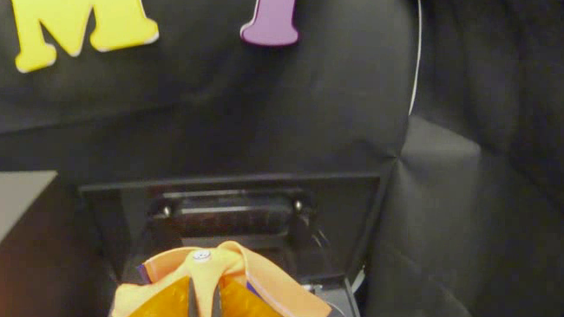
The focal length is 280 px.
Between the washing machine near (242, 216) and the point at (70, 64), which is at greater depth?
1) the washing machine near (242, 216)
2) the point at (70, 64)
Answer:
2) the point at (70, 64)
Which of these two is further from the camera: the point at (341, 246), the point at (327, 5)?
1) the point at (327, 5)
2) the point at (341, 246)
Answer:
1) the point at (327, 5)
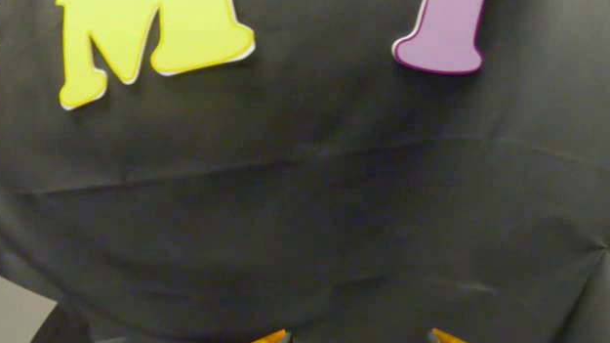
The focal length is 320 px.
Between the point at (236, 210) and the point at (161, 108), which is at greater depth?
1) the point at (161, 108)
2) the point at (236, 210)
Answer:
2) the point at (236, 210)
Which of these two is further from the camera: the point at (276, 14), the point at (521, 259)?
1) the point at (276, 14)
2) the point at (521, 259)
Answer:
2) the point at (521, 259)
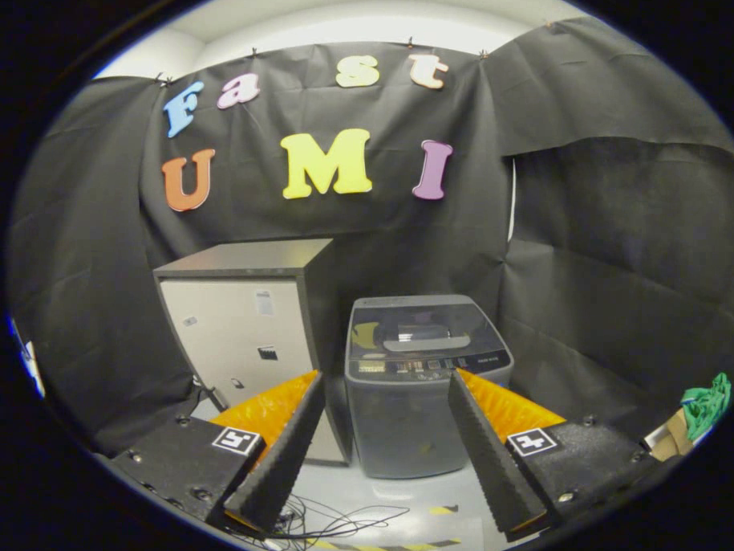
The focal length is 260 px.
Between the cabinet near (245, 328) and the point at (249, 138), which is at greater depth?
1) the point at (249, 138)
2) the cabinet near (245, 328)
Answer:
1) the point at (249, 138)
Which of these two is further from the camera: the point at (405, 147), the point at (206, 386)?
1) the point at (206, 386)
2) the point at (405, 147)
Answer:
2) the point at (405, 147)
